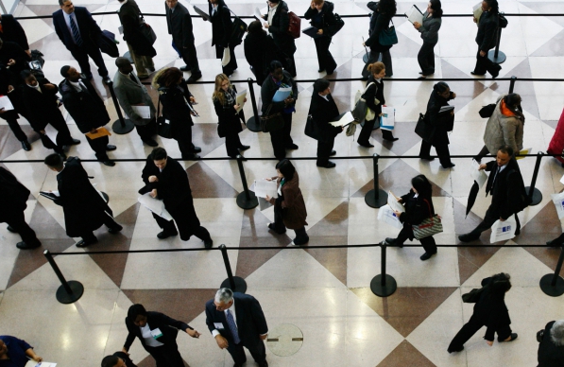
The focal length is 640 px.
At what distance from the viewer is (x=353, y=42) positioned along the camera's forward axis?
35.0 feet

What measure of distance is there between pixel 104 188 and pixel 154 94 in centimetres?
205

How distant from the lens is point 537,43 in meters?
10.2

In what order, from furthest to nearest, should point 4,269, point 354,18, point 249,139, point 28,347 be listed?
point 354,18 > point 249,139 > point 4,269 > point 28,347

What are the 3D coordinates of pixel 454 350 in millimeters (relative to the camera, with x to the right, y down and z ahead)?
(1735, 1673, 6429)

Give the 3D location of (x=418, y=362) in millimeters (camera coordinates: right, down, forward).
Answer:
(1379, 1802, 6448)

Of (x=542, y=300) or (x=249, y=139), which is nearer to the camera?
(x=542, y=300)

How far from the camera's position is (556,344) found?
17.4ft

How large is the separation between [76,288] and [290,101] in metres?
3.39

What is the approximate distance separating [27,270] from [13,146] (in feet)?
8.05

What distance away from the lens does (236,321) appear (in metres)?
5.70

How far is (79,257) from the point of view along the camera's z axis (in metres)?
7.80

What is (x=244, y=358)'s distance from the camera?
6372 mm

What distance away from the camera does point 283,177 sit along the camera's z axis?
672cm

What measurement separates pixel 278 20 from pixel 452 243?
13.4 ft

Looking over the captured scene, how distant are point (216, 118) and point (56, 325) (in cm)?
381

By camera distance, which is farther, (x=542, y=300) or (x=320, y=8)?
(x=320, y=8)

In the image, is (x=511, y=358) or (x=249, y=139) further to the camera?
(x=249, y=139)

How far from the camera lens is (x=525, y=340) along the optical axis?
6.50m

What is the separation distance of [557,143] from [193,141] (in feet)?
15.8

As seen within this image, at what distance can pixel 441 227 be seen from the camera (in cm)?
687

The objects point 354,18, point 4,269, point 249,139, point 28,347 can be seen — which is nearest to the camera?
point 28,347

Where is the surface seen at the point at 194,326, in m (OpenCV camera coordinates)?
(-0.95, 1.55, 6.96)
